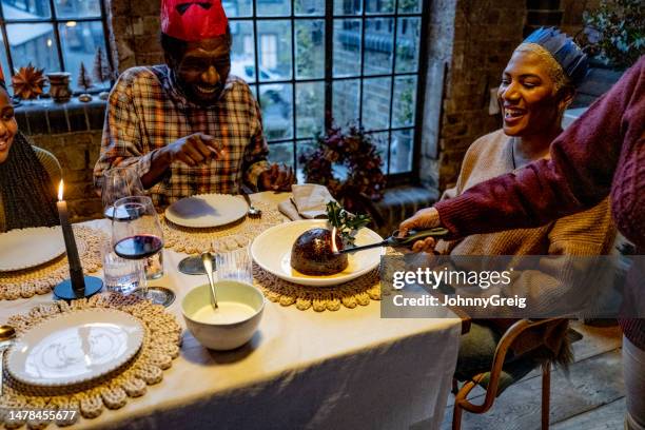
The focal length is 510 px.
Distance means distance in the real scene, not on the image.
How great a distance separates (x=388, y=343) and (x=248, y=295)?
289 mm

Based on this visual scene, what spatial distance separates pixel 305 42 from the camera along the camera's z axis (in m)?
2.79

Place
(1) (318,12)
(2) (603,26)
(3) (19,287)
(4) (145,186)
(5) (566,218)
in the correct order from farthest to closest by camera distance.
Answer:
(1) (318,12) > (2) (603,26) > (4) (145,186) > (5) (566,218) > (3) (19,287)

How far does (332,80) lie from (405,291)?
2001 mm

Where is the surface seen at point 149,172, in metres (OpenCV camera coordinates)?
(-0.52, -0.13, 1.55)

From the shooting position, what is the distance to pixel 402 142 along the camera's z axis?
3.20 metres

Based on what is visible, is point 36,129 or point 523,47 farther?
point 36,129

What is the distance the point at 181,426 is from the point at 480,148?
1321 mm

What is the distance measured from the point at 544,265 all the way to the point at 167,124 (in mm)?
1289

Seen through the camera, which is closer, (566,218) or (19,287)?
(19,287)

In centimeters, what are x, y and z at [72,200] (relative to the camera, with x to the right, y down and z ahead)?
(-118, -7, 243)

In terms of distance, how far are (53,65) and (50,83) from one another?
0.12m

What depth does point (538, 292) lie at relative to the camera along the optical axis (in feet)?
4.45

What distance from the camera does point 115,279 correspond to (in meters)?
1.13

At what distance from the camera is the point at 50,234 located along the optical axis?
1.32m

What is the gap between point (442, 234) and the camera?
1241mm

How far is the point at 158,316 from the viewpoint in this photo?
1.02 metres

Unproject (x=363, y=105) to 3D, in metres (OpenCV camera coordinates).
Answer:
(0.24, -0.64, 3.03)

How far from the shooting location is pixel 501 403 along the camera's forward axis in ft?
6.48

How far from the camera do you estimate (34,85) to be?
2.32 m

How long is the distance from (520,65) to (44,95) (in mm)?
2121

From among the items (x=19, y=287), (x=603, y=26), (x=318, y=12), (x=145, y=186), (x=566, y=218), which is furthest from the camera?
(x=318, y=12)

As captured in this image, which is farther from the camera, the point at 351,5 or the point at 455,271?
the point at 351,5
